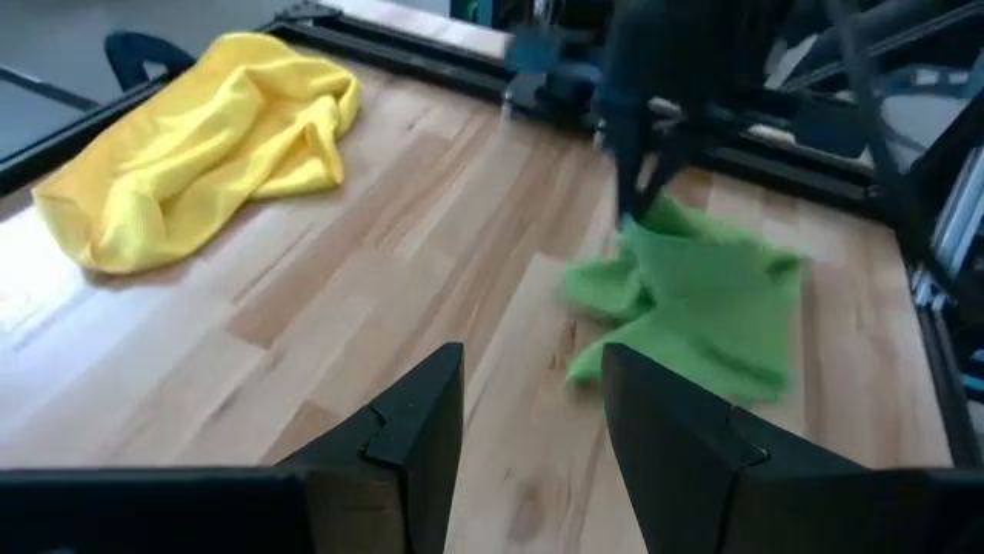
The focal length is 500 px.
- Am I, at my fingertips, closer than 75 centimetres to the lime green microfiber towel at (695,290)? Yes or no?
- yes
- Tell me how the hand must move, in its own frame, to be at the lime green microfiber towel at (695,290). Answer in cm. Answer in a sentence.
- Move the gripper 14.2 centimetres right, 8.1 centimetres down and 25.9 centimetres forward.
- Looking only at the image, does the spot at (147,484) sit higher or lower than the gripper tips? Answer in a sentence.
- The spot at (147,484) is lower in the image.
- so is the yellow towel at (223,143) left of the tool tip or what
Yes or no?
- yes
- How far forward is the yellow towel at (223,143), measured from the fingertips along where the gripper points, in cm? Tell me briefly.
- Roughly 35.3 centimetres ahead of the tips.
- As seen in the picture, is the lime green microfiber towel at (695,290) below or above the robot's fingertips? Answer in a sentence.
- In the picture, the lime green microfiber towel at (695,290) is above the robot's fingertips.
